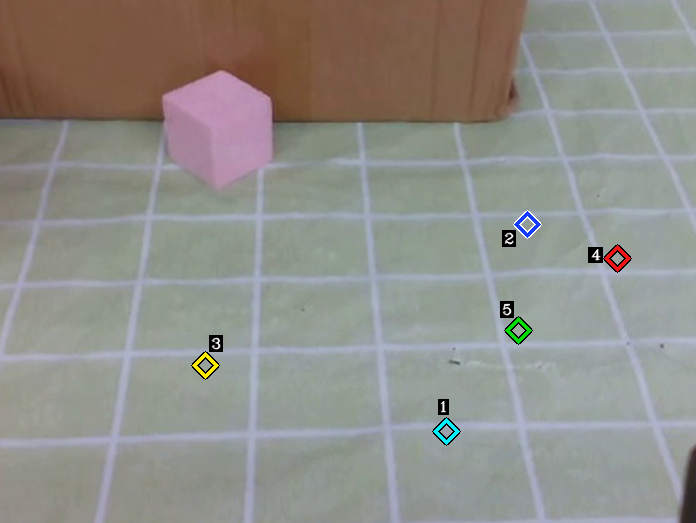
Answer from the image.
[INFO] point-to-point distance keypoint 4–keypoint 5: 6.6 cm
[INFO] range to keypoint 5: 41.0 cm
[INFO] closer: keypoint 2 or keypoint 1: Keypoint 1
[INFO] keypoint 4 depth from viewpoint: 44.3 cm
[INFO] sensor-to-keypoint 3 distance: 39.4 cm
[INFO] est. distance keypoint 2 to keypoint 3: 16.1 cm
